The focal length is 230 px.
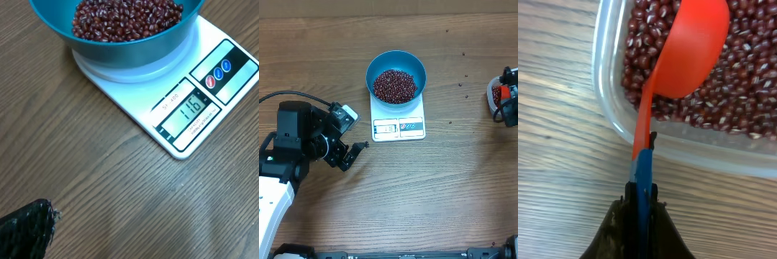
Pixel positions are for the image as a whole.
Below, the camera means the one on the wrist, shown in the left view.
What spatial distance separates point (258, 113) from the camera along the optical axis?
0.252 m

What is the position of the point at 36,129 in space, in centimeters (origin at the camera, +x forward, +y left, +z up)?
(28.9, 10.5, 0.0)

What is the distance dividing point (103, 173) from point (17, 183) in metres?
0.093

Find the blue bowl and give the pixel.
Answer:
(129, 45)

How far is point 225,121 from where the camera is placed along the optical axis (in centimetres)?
25.5

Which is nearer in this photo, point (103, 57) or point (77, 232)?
point (103, 57)

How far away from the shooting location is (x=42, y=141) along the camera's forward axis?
0.930ft

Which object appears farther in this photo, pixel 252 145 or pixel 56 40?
pixel 56 40

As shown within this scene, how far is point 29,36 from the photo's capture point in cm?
33.8

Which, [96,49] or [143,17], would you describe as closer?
[96,49]

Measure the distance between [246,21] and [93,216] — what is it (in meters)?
0.308

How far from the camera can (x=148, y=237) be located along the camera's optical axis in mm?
231

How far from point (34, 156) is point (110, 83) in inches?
4.61

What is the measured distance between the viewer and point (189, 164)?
246 millimetres

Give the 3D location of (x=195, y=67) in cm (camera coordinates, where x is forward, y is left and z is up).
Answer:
(25.8, -7.5, 7.1)

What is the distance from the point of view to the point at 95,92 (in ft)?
0.962

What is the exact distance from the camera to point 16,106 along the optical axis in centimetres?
30.4

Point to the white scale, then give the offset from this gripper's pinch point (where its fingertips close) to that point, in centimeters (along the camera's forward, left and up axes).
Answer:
(183, 108), offset (15.5, -4.5, 5.7)

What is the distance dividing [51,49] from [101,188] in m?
0.195
